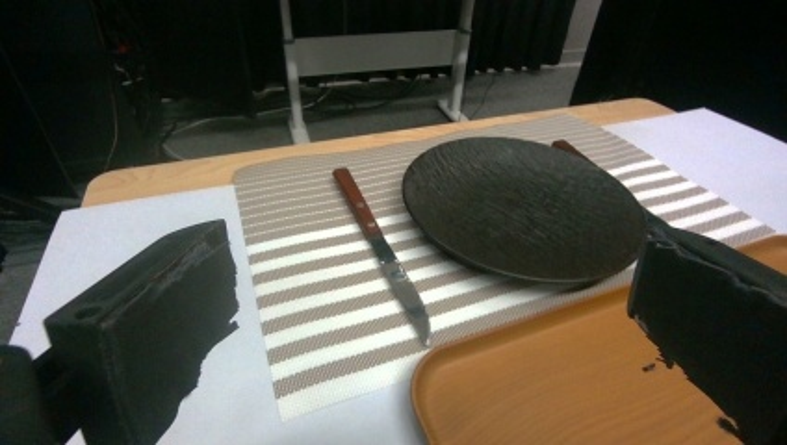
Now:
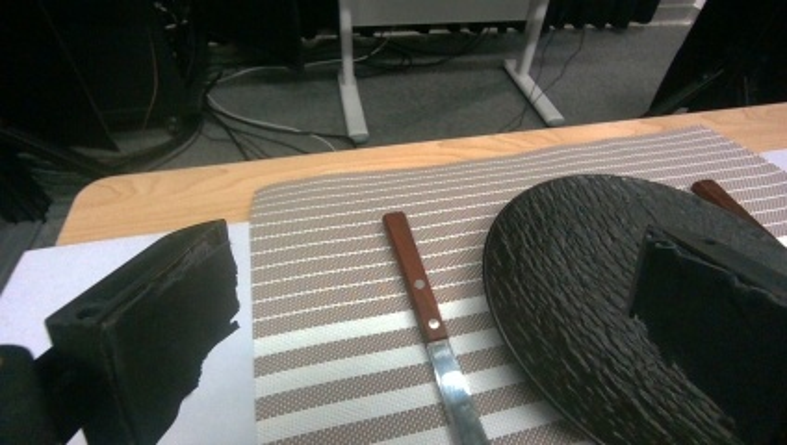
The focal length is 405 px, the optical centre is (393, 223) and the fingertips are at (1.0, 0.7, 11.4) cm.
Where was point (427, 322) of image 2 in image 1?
[367, 224]
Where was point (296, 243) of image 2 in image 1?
[270, 193]
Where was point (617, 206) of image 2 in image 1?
[496, 153]
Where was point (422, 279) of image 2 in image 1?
[362, 202]
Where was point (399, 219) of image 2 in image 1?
[344, 172]
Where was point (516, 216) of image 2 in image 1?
[425, 161]
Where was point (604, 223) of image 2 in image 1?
[487, 162]
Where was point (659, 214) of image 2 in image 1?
[525, 156]
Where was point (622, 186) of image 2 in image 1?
[500, 142]
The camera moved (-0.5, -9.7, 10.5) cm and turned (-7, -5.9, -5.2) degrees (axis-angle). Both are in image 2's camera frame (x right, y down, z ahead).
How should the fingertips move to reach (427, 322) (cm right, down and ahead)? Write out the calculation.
Match in image 1: (367, 224)
Lens distortion: small
Without the rotation = (367, 224) rotated by (7, 5.9, 5.2) degrees = (411, 174)
Parallax in y = 174 - 322 = -148 px
Pixels from centre = 174 - 223 = -49 px
Depth = (focal length * move down - pixels from centre * move ahead) / parallax = (405 * (-9.7) - (-49) * 10.5) / (-148) = (-3928.5 - (-514.5)) / (-148) = -3414 / (-148) = 23.1 cm
Right of the camera = (x - centre x) * depth / focal length = (427 - 393) * 23.1 / 405 = 1.9 cm
Down from the camera = (y - centre y) * depth / focal length = (322 - 223) * 23.1 / 405 = 5.6 cm
From the fingertips = (right, down, depth) - fingertips = (1.9, 5.6, 23.1) - (1.0, 0.7, 11.4) = (0.9, 4.9, 11.7) cm
Between the fingers? no
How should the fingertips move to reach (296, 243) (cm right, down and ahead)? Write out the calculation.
Match in image 1: (270, 193)
Lens distortion: small
Without the rotation = (270, 193) rotated by (7, 5.9, 5.2) degrees = (318, 135)
Parallax in y = 135 - 243 = -108 px
Pixels from centre = 135 - 223 = -88 px
Depth = (focal length * move down - pixels from centre * move ahead) / parallax = (405 * (-9.7) - (-88) * 10.5) / (-108) = (-3928.5 - (-924)) / (-108) = -3004.5 / (-108) = 27.8 cm
Right of the camera = (x - centre x) * depth / focal length = (296 - 393) * 27.8 / 405 = -6.7 cm
Down from the camera = (y - centre y) * depth / focal length = (243 - 223) * 27.8 / 405 = 1.4 cm
From the fingertips = (right, down, depth) - fingertips = (-6.7, 1.4, 27.8) - (1.0, 0.7, 11.4) = (-7.7, 0.7, 16.4) cm
Between the fingers? no
